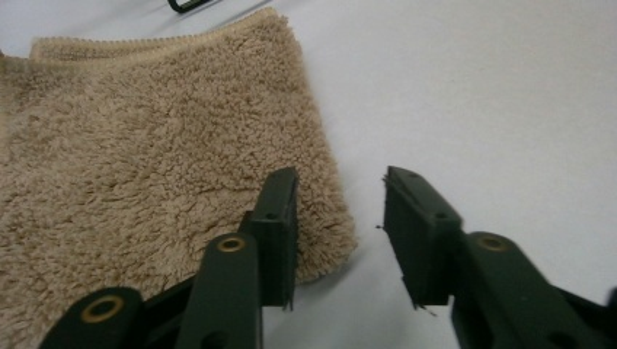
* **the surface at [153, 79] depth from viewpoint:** 13 centimetres
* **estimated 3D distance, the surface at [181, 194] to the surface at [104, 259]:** 3 centimetres
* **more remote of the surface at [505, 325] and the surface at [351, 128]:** the surface at [351, 128]
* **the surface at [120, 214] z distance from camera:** 9 centimetres
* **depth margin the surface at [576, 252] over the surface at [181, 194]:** 2 centimetres
